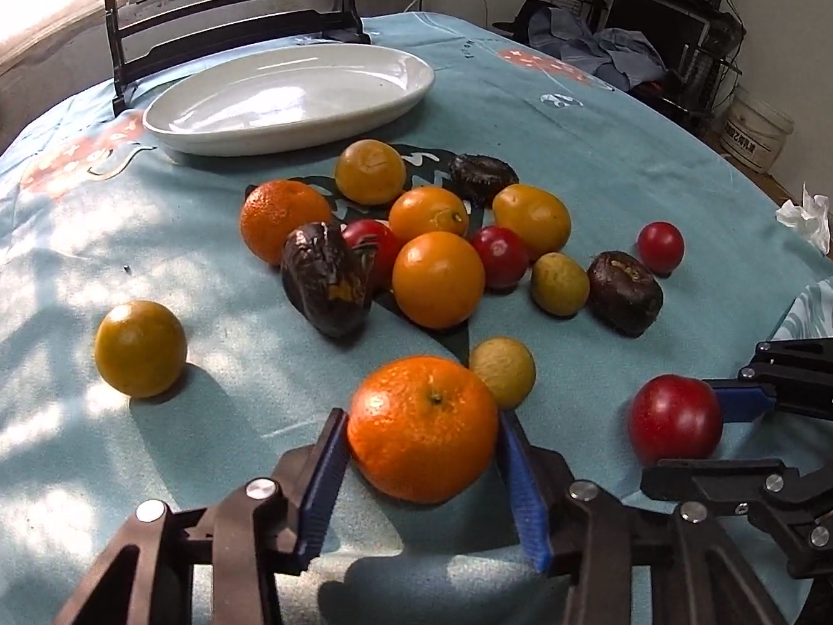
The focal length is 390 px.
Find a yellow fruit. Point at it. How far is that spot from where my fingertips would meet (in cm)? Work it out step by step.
Where the fingertips would meet: pixel (420, 419), depth ~ 13.1 cm
Yellow fruit: pixel (505, 366), depth ~ 12.8 cm
Ahead = object depth - fingertip depth = 12.8 - 13.1 = -0.3 cm
Right of the fingertips ~ 2.9 cm
Down from the fingertips ~ -1.9 cm
Straight-line distance = sqrt(ahead**2 + right**2 + down**2) = sqrt((-0.3)**2 + 2.9**2 + (-1.9)**2) = 3.5 cm
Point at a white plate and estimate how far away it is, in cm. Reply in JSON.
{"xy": [293, 98], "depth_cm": 29.8}
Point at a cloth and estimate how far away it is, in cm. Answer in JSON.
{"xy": [422, 623], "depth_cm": 8.7}
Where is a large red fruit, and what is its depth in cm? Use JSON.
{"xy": [676, 419], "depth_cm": 10.7}
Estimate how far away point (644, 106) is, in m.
0.421
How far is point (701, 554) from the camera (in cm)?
4.9
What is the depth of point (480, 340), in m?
0.159
